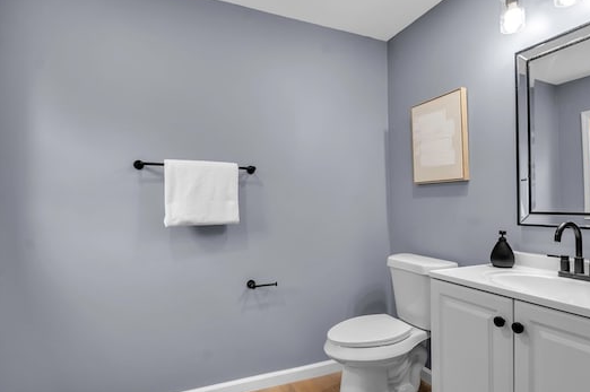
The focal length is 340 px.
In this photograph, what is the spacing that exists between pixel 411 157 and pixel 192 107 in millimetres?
1385

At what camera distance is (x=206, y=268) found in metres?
1.96

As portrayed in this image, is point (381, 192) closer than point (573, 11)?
No

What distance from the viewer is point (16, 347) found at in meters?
1.65

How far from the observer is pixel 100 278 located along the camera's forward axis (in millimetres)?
1774

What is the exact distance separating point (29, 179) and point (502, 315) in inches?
83.1

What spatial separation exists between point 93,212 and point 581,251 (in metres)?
2.18

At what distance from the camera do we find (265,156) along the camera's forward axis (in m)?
2.12

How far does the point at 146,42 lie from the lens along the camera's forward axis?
191 centimetres

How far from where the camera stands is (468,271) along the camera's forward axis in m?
1.46

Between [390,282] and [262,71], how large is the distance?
1659mm

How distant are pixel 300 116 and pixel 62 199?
4.49 ft

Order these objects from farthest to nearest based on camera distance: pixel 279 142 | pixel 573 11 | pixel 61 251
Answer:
pixel 279 142 > pixel 61 251 > pixel 573 11

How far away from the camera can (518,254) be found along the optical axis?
154 cm

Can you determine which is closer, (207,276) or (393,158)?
(207,276)

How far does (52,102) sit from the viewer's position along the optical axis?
1.74 meters

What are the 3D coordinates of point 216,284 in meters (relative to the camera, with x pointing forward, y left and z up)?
(1.98, 0.45, -0.51)

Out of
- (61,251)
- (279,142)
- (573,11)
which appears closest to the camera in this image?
(573,11)

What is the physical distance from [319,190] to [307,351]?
1050 mm

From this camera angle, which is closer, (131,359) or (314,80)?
(131,359)

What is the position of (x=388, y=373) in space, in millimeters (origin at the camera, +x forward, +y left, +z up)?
(1751, -496, -942)

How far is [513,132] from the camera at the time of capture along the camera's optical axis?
1591 millimetres

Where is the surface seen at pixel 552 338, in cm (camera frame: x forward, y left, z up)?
(99, -79, -44)
